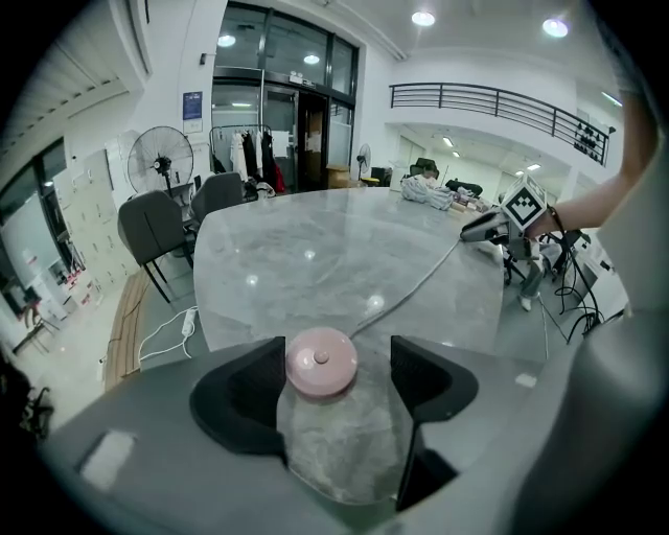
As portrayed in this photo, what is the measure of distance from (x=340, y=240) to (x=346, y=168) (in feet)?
12.95

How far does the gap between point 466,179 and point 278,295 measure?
271.95 inches

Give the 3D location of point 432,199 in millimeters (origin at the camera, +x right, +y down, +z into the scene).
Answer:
(395, -261, 567)

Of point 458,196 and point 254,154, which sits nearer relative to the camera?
point 458,196

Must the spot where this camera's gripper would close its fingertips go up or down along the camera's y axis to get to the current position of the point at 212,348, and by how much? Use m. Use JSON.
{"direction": "down", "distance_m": 0.027}

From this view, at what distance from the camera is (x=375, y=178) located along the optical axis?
4.04 meters

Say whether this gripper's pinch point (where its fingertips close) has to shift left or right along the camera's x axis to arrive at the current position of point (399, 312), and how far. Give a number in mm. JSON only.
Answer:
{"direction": "right", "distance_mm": 56}

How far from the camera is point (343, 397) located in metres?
0.09

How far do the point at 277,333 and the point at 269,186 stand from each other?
2.93 meters

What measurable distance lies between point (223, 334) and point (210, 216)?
15.66 inches

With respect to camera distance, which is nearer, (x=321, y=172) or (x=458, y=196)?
(x=458, y=196)

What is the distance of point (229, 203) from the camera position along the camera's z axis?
1.02 metres

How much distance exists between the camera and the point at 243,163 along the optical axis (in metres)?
2.01

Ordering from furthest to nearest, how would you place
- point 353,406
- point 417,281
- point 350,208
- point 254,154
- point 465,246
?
point 254,154
point 350,208
point 465,246
point 417,281
point 353,406

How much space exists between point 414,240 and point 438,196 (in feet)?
1.40

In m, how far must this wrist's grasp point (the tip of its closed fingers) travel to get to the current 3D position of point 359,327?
0.03

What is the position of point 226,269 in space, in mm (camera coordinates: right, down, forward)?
(-151, 10, 189)

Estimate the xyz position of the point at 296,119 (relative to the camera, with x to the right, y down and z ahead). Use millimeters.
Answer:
(-828, -2932, 2518)

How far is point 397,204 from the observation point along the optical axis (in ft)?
1.75

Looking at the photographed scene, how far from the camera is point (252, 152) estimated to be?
1997 millimetres

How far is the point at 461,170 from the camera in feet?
13.94

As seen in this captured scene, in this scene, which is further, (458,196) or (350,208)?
(458,196)

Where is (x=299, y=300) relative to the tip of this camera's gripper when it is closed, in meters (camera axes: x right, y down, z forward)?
(-0.046, -0.014, 0.047)

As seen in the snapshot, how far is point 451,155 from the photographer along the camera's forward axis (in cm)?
420.1

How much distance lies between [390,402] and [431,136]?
646.4 centimetres

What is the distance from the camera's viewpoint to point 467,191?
136.0 centimetres

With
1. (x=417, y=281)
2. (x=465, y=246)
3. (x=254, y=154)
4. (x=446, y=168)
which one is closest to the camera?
(x=417, y=281)
